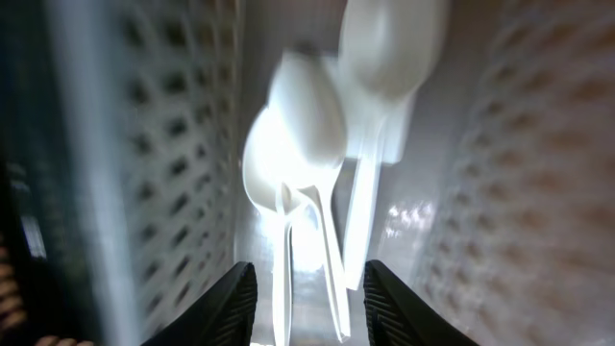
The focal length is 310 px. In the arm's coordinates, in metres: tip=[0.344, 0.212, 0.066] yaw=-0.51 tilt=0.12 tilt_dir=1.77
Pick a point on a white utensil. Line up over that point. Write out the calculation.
White utensil: at (391, 37)
Where the gripper would land: (316, 188)
Error right in the image ≈ 0.032 m
Error up in the image ≈ 0.075 m
Image right, in the arm's axes = (cos(yaw), sin(yaw)) = (cos(-0.51), sin(-0.51)) = (0.873, -0.488)
Image up, in the arm's axes = (-sin(yaw), cos(yaw)) = (0.488, 0.873)
Move = error right × image right + error up × image up = 0.032 × (0.873, -0.488) + 0.075 × (0.488, 0.873) = (0.065, 0.050) m
Goal = tip + move = (0.344, 0.212) + (0.065, 0.050) = (0.409, 0.262) m
Distance to move = √(0.065² + 0.050²) = 0.082 m
Lined up before the move (within 0.02 m)? 0.082 ≥ 0.02, so no
